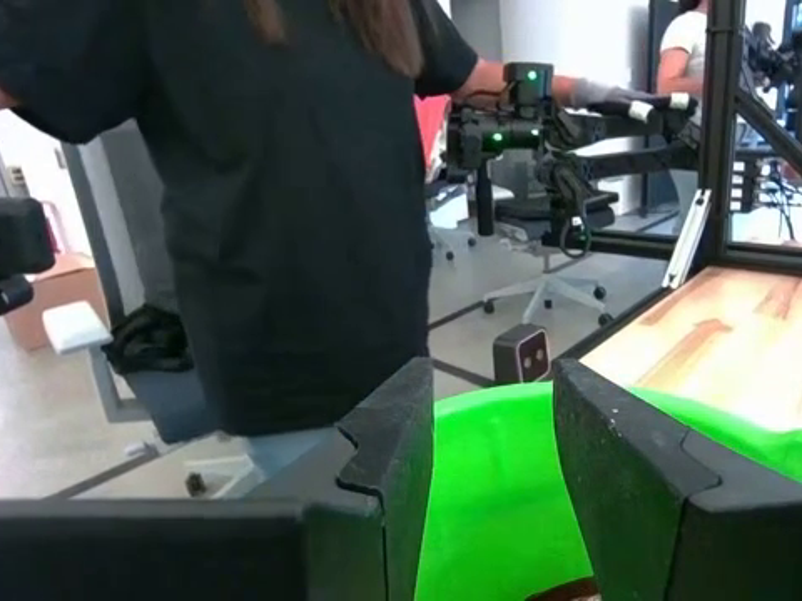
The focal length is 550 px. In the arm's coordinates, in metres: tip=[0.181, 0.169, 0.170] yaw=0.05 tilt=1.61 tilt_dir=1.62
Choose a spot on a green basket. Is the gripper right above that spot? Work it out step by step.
Green basket: at (503, 545)
Spot straight below the gripper: below the picture
Offset right in the picture ≈ -0.002 m
Offset up in the picture ≈ 0.083 m
Picture right, in the arm's axes = (cos(yaw), sin(yaw)) = (cos(0.05), sin(0.05)) = (0.999, 0.050)
Picture up, in the arm's axes = (-sin(yaw), cos(yaw)) = (-0.050, 0.999)
Move = offset right × picture right + offset up × picture up = -0.002 × (0.999, 0.050) + 0.083 × (-0.050, 0.999) = (-0.006, 0.083) m
New position = tip + move = (0.181, 0.169) + (-0.006, 0.083) = (0.175, 0.252) m
Distance to move = √((-0.006)² + 0.083²) = 0.083 m
Lined up (within 0.02 m)? 0.083 ≥ 0.02, so no
